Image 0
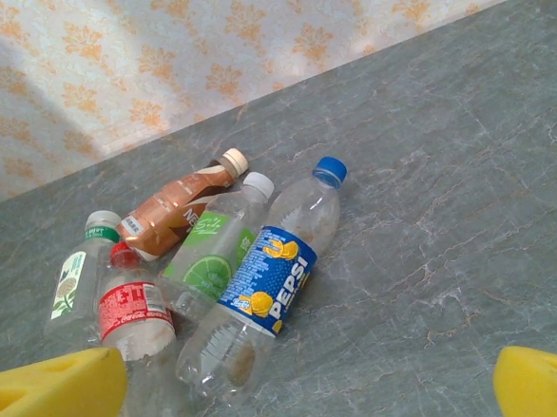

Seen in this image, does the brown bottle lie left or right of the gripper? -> left
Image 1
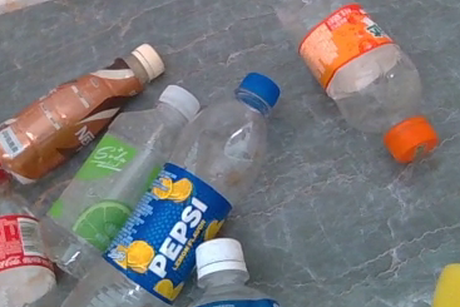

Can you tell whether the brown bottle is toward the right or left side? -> left
